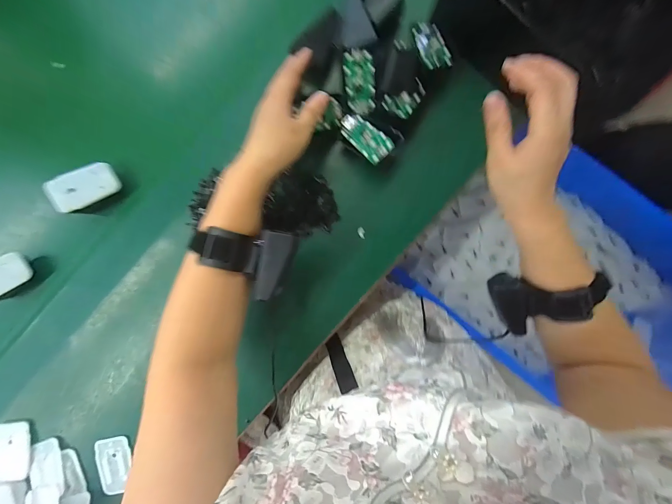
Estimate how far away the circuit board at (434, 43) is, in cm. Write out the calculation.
Edges: (418, 22), (442, 68)
Actual size ~ 6.0 cm
Size in the image = sqrt((442 - 418)**2 + (68 - 22)**2) = 52 px
Focal length ~ 290 px
Distance = focal length * actual size / size in the image = 290 * 6.0 / 52 = 33.5 cm
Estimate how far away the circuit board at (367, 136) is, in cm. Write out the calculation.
Edges: (343, 117), (386, 156)
Actual size ~ 6.8 cm
Size in the image = sqrt((386 - 343)**2 + (156 - 117)**2) = 58 px
Distance = focal length * actual size / size in the image = 290 * 6.8 / 58 = 34.0 cm
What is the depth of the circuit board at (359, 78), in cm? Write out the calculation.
Edges: (358, 48), (360, 115)
Actual size ~ 7.9 cm
Size in the image = sqrt((360 - 358)**2 + (115 - 48)**2) = 67 px
Distance = focal length * actual size / size in the image = 290 * 7.9 / 67 = 34.2 cm
